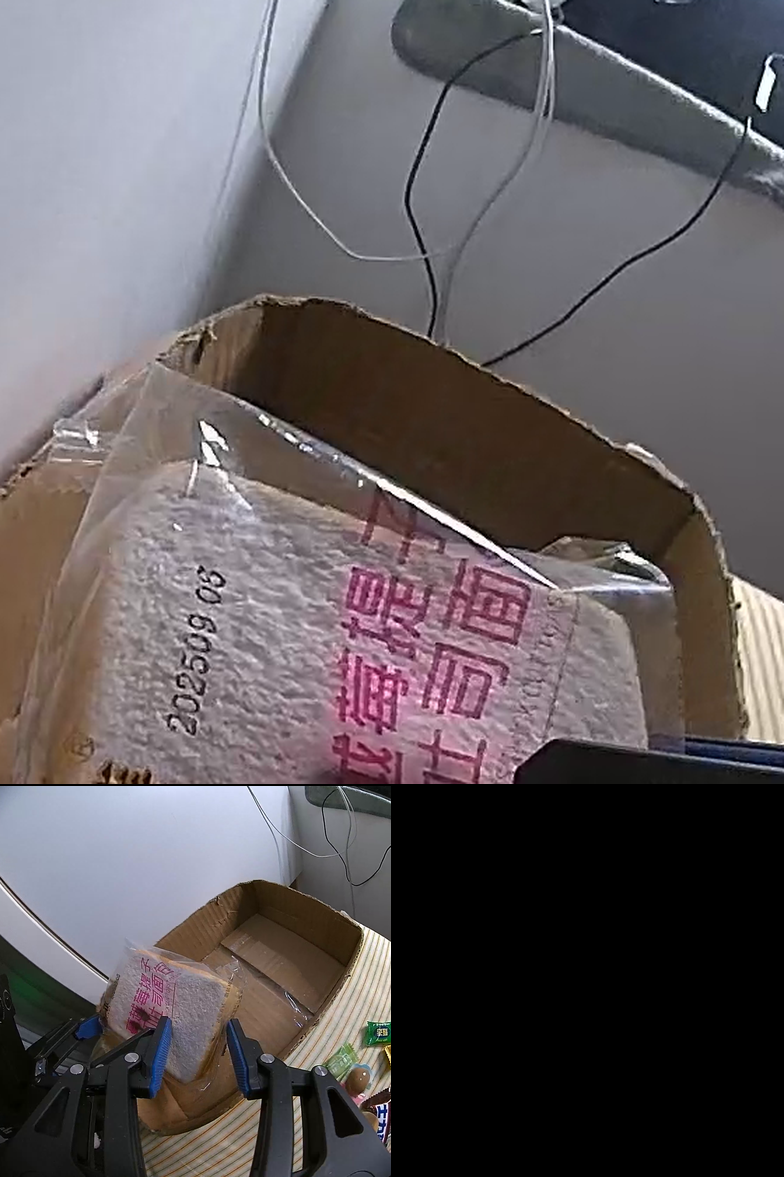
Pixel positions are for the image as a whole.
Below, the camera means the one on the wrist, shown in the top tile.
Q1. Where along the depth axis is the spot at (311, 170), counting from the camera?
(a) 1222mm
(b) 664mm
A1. b

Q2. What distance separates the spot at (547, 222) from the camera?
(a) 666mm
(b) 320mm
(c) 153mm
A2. a

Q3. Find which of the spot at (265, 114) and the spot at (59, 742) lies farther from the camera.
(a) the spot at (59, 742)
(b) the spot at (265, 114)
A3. b

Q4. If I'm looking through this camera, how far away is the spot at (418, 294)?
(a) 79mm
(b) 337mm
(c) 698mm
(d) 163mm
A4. c

